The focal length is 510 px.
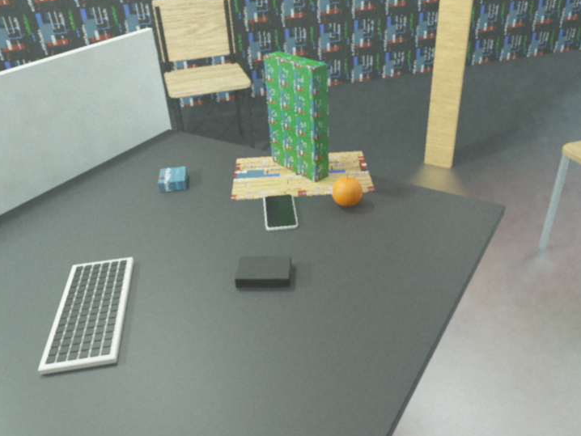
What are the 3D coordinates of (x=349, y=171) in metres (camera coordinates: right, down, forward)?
(0.170, -0.134, 1.465)

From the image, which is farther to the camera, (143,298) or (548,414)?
(548,414)

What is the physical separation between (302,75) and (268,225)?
0.391 meters

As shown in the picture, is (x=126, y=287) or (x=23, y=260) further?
(x=23, y=260)

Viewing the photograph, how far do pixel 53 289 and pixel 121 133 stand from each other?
701mm

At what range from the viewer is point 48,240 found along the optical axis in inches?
49.17

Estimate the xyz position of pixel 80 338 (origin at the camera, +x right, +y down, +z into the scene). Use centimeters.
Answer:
(-38.6, 22.2, 93.6)

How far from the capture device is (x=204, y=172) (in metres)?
1.512

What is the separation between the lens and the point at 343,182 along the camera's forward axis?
1271mm

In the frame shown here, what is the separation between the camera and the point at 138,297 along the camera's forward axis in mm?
1051

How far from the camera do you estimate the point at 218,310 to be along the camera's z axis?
39.54 inches

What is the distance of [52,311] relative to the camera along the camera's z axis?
1028 mm

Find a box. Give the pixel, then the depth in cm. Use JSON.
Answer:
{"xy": [263, 271], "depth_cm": 106.2}

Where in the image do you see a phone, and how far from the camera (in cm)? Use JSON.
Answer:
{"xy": [280, 212], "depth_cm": 128.4}

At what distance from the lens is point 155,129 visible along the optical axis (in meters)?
1.766

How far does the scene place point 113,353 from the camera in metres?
0.904

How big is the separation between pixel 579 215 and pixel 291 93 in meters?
1.651

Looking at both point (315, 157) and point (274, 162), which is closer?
point (315, 157)

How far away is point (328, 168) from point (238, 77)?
1.569 m
